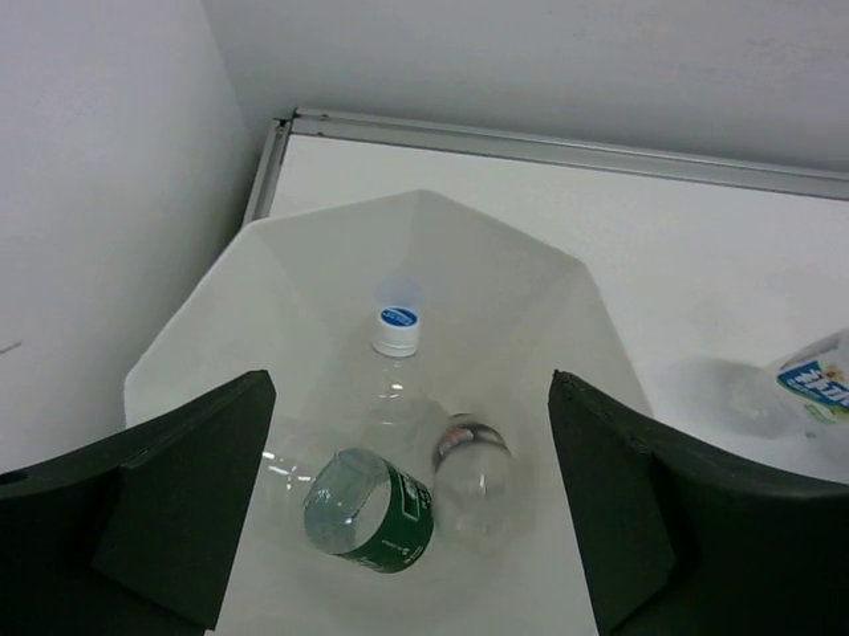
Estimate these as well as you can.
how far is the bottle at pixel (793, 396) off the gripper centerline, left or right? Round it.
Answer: Best guess: 32 centimeters to the right.
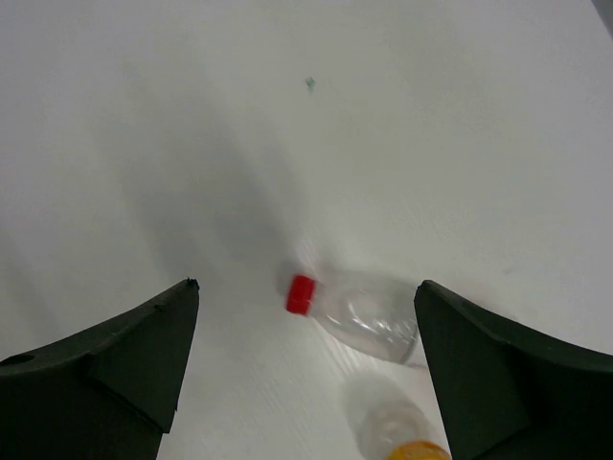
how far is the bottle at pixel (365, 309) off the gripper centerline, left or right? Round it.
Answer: Best guess: 5 centimeters to the right.
